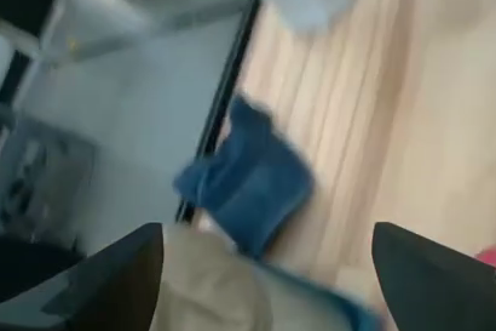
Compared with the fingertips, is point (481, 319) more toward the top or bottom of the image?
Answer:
bottom
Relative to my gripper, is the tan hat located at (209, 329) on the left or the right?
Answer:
left
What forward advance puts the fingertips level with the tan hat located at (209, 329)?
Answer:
0.189 metres
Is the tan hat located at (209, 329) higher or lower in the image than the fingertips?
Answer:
lower
